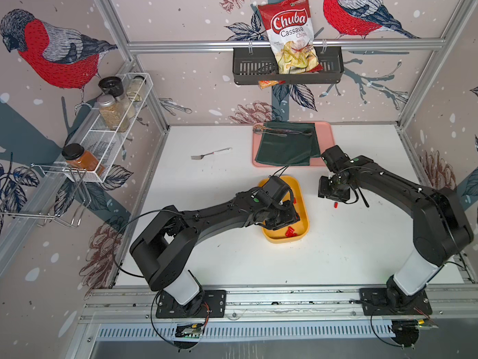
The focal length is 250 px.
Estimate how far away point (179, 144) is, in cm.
117.9
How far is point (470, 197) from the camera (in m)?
0.860
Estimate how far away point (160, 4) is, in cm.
86.0
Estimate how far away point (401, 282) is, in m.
0.633
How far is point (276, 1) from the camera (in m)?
0.867
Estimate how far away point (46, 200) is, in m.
0.582
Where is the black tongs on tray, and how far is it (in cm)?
(258, 127), 121.3 cm
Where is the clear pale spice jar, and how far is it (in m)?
(134, 85), 0.871 m
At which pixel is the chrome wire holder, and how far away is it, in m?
(60, 197), 0.686 m
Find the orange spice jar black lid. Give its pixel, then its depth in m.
(75, 154), 0.596 m
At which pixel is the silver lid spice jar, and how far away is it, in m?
(112, 111), 0.727 m
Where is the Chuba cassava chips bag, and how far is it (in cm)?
(288, 23), 83.0 cm
